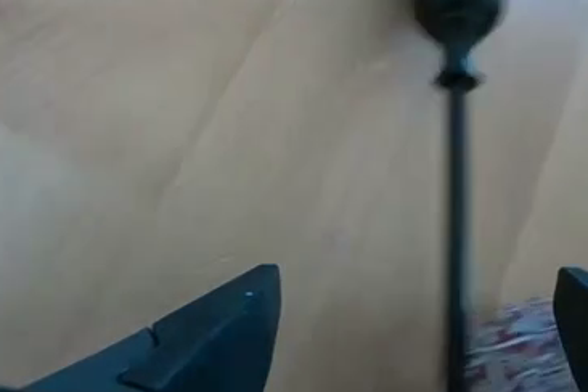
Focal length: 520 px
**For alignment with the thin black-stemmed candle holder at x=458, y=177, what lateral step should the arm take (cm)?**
right: 1

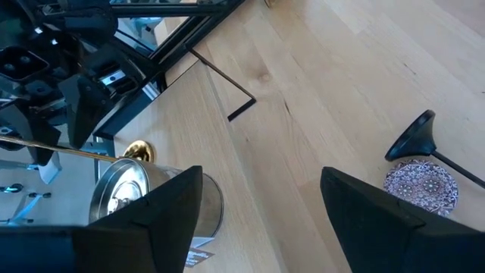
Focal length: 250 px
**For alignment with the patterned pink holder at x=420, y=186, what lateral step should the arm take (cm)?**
right: 17

